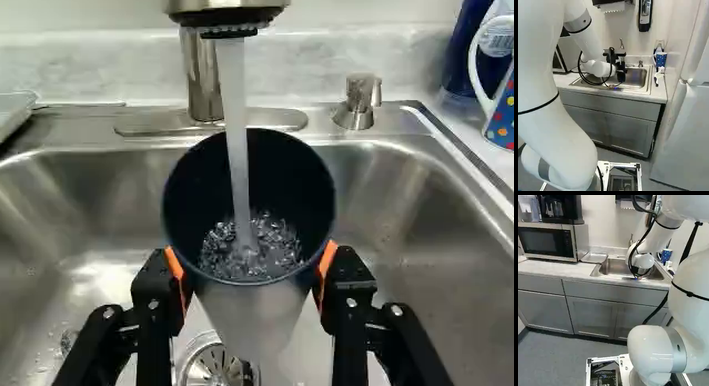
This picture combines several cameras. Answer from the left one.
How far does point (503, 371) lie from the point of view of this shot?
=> roughly 0.219 m
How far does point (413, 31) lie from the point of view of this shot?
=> roughly 0.372 m
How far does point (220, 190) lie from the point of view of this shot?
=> roughly 0.155 m
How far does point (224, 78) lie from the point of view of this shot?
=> roughly 0.116 m
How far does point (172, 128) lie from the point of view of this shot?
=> roughly 0.333 m
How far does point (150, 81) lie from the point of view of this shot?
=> roughly 0.392 m
